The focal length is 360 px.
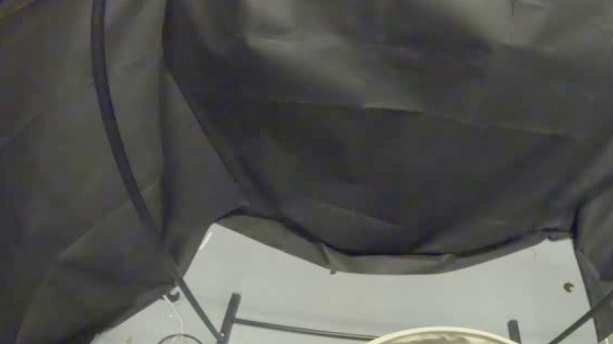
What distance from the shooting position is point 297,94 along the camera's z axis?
82.8 cm

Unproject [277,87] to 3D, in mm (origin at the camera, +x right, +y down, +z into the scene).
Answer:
(-80, -235, 840)

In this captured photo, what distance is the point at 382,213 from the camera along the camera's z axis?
0.872 m

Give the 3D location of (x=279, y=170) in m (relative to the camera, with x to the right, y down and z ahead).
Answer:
(-0.074, -0.007, 0.940)

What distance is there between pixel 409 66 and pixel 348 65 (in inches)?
5.31

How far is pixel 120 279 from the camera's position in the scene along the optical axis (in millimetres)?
875

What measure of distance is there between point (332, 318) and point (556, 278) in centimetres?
73.3

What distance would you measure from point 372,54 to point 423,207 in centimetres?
43.5

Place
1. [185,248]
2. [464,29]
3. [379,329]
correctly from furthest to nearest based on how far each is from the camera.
[185,248]
[379,329]
[464,29]

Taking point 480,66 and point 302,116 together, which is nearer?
point 480,66

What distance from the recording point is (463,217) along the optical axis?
798 millimetres

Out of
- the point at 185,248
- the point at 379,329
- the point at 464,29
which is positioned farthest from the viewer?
the point at 185,248

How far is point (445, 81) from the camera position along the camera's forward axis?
683 millimetres

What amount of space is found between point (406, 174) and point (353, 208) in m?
0.184

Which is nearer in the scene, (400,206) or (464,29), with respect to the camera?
(464,29)

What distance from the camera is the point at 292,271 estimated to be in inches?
38.43

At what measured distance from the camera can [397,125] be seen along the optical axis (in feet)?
2.489

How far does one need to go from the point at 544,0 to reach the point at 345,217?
30.48 inches

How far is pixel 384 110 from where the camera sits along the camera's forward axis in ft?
2.486

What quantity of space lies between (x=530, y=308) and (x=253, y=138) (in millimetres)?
958

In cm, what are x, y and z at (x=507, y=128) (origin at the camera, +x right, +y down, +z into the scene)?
(42.4, -12.5, 67.2)

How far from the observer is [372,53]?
726mm
